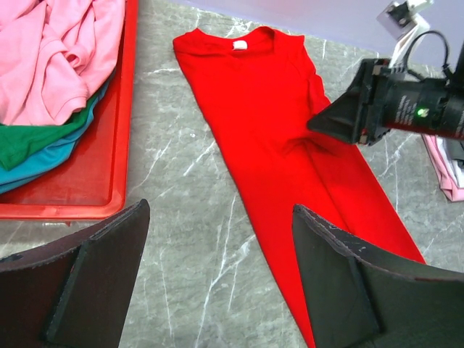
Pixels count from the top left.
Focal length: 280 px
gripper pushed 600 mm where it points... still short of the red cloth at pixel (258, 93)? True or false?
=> False.
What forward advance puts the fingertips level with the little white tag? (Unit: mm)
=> 419
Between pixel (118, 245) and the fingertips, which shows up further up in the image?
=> The fingertips.
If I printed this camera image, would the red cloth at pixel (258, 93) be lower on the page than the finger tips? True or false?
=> False.
